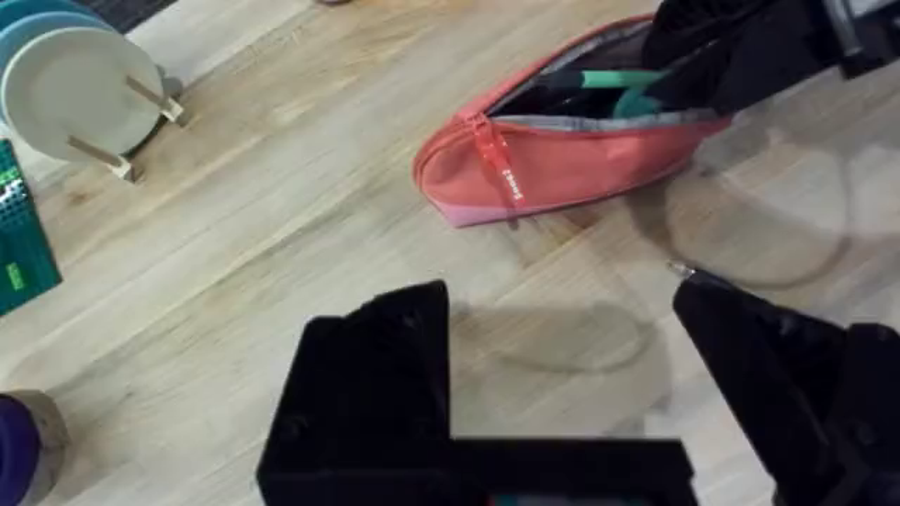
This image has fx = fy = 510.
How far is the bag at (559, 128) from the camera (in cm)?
36.7
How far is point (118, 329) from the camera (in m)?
0.450
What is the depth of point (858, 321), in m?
0.384
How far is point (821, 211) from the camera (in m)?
0.399
